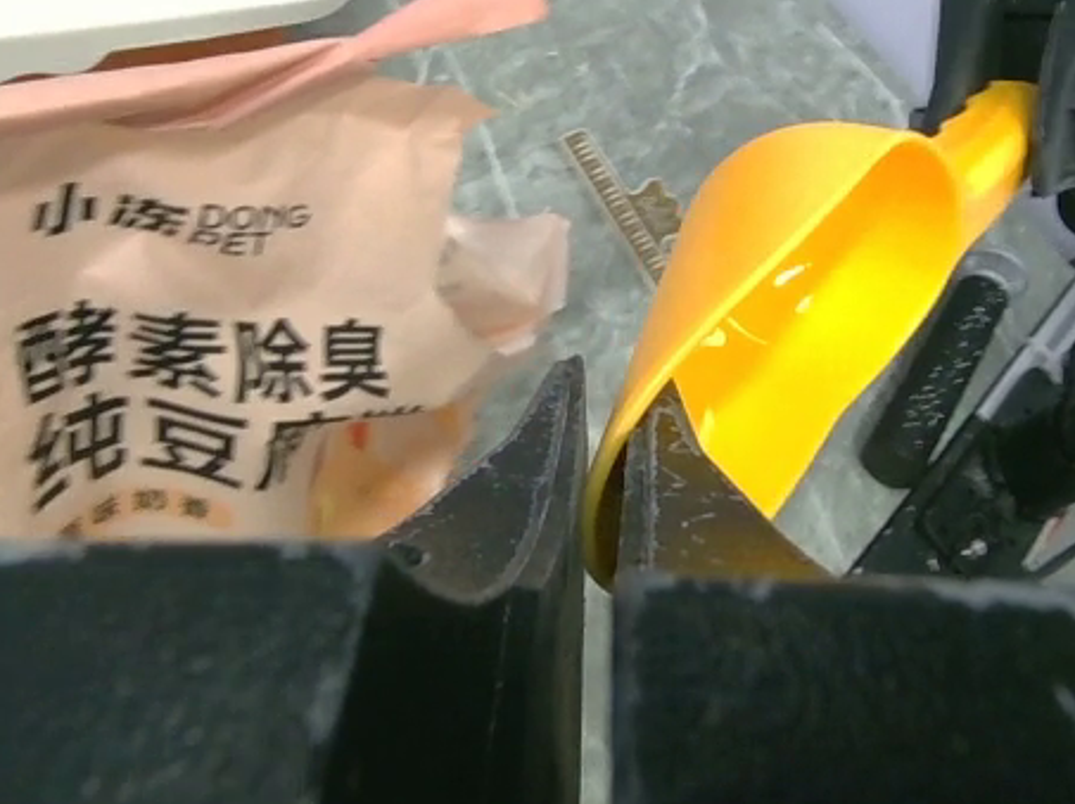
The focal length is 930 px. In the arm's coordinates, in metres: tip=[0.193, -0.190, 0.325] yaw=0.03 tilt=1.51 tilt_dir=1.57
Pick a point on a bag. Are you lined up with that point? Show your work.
Bag: at (205, 311)
Going straight down, the gripper lands at: (622, 386)
Offset right in the image ~ -0.070 m
Offset up in the image ~ 0.057 m
Image right, in the arm's axes = (cos(yaw), sin(yaw)) = (cos(0.03), sin(0.03)) = (1.000, 0.030)
Image up, in the arm's axes = (-sin(yaw), cos(yaw)) = (-0.030, 1.000)
Move = offset right * image right + offset up * image up = -0.070 * (1.000, 0.030) + 0.057 * (-0.030, 1.000) = (-0.072, 0.055) m
Goal = tip + move = (0.193, -0.190) + (-0.072, 0.055) = (0.121, -0.135) m
Length of the move = sqrt((-0.072)**2 + 0.055**2) = 0.091 m
Lined up (within 0.02 m)? 0.091 >= 0.02, so no
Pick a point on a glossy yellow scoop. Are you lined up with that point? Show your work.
Glossy yellow scoop: at (753, 359)
Going straight down, the gripper lands at: (622, 386)
Offset right in the image ~ 0.038 m
Offset up in the image ~ 0.026 m
Image right, in the arm's axes = (cos(yaw), sin(yaw)) = (cos(0.03), sin(0.03)) = (1.000, 0.030)
Image up, in the arm's axes = (-sin(yaw), cos(yaw)) = (-0.030, 1.000)
Move = offset right * image right + offset up * image up = 0.038 * (1.000, 0.030) + 0.026 * (-0.030, 1.000) = (0.037, 0.027) m
Goal = tip + move = (0.193, -0.190) + (0.037, 0.027) = (0.230, -0.163) m
Length of the move = sqrt(0.037**2 + 0.027**2) = 0.046 m
Lined up (within 0.02 m)? 0.046 >= 0.02, so no
